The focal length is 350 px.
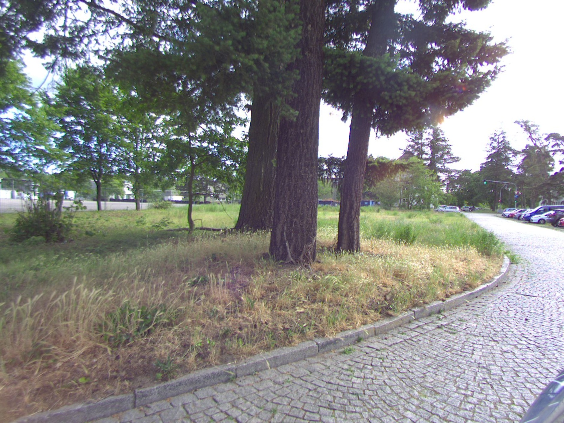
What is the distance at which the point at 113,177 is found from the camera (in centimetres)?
2540

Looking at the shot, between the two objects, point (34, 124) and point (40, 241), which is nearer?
point (40, 241)

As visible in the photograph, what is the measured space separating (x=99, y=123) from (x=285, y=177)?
807 inches

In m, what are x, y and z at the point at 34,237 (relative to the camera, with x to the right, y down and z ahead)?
(-5.25, 0.52, 7.42)

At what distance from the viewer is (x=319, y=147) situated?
567 centimetres

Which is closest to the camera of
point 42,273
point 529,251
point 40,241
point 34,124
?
point 42,273

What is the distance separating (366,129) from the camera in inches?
279

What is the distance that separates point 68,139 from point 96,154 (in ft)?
5.88

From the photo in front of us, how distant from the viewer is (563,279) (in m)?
7.37

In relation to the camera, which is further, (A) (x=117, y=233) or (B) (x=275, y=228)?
(A) (x=117, y=233)

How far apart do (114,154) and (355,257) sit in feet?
73.0

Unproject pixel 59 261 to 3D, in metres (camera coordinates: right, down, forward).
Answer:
(-4.08, 0.88, 6.43)

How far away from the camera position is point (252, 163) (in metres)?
8.76

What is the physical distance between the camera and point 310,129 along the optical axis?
5.37 m

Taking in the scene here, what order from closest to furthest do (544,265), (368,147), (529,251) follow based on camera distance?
(368,147) → (544,265) → (529,251)

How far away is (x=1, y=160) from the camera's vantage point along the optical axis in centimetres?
1809

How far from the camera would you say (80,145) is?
24898 mm

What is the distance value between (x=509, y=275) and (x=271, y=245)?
5730 mm

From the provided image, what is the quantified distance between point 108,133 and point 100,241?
1563 cm

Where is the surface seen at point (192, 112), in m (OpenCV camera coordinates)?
(-1.04, -1.11, 4.07)

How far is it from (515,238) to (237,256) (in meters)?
15.9

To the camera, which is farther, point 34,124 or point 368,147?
point 34,124

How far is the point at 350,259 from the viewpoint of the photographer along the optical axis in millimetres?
6604
